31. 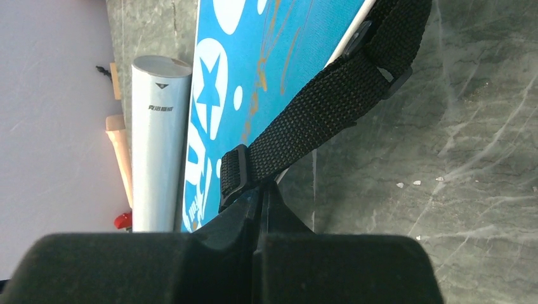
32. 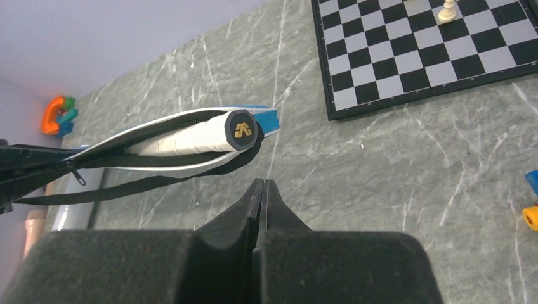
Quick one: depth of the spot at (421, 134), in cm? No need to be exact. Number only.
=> 41
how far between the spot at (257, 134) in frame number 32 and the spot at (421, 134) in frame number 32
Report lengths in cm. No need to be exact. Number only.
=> 32
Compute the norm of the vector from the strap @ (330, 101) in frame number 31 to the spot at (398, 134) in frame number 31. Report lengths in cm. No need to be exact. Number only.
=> 10
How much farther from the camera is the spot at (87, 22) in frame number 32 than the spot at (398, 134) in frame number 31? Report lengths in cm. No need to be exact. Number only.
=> 49
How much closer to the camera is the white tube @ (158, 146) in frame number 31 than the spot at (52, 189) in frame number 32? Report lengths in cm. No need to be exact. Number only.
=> 43
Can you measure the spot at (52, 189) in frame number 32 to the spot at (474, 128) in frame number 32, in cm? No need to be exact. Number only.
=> 100
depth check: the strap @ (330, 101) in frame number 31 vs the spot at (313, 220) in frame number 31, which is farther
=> spot at (313, 220) in frame number 31
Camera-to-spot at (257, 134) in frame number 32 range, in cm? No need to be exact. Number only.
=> 20
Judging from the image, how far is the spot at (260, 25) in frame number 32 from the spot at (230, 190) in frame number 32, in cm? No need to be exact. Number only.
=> 39
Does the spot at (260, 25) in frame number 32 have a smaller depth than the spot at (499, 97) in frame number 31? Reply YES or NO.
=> NO
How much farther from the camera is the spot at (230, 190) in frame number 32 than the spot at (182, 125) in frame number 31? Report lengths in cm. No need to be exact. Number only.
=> 17
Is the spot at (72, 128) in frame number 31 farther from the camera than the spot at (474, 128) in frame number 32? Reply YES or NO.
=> YES
